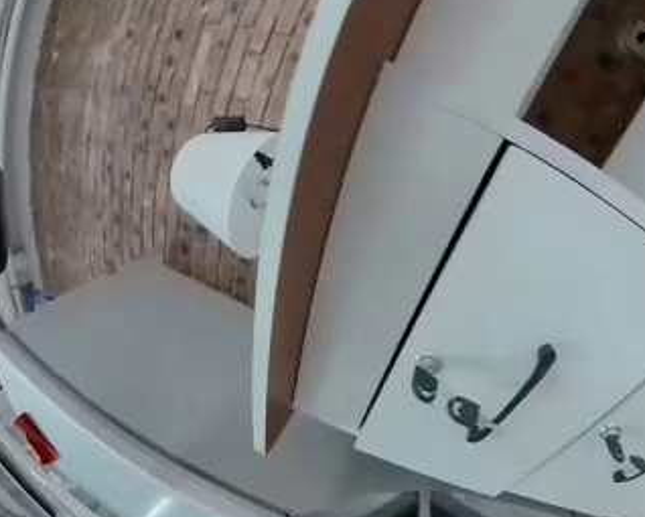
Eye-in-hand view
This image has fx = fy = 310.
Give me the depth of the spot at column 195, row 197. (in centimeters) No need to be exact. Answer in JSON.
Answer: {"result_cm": 53}
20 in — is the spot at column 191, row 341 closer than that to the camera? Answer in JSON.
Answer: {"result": false}
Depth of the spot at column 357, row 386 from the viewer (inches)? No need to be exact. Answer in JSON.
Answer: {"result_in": 11}
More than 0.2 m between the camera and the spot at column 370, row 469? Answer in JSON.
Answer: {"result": true}
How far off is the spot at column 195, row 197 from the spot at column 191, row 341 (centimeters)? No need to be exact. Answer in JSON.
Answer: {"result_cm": 40}
